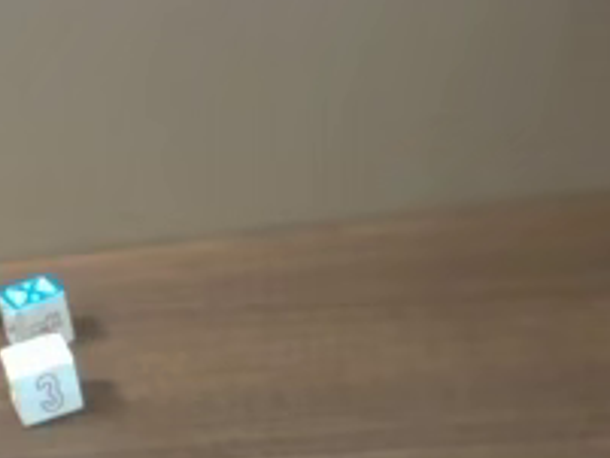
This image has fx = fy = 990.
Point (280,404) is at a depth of 45.9 cm.
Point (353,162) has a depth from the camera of 63.3 cm.
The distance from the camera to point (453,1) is 59.9 cm.
